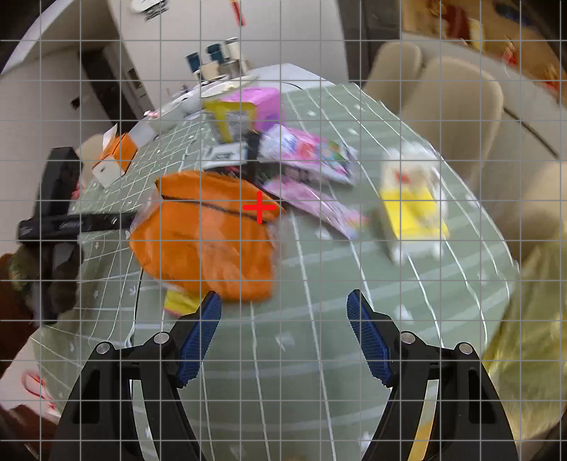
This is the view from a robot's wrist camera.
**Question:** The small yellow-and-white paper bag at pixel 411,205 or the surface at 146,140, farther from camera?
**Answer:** the surface at 146,140

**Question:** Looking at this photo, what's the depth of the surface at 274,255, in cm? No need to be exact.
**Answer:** 21 cm

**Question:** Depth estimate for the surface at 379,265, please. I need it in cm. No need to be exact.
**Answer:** 18 cm

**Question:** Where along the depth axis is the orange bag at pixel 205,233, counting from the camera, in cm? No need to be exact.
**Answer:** 19 cm

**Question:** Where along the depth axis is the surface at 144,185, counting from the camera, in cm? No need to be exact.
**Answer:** 36 cm

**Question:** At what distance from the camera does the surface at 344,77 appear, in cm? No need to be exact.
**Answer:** 157 cm

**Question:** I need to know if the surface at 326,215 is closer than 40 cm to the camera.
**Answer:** yes

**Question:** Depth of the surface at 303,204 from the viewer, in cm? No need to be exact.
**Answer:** 22 cm

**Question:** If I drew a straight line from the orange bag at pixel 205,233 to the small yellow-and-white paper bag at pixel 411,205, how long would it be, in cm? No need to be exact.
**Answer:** 19 cm

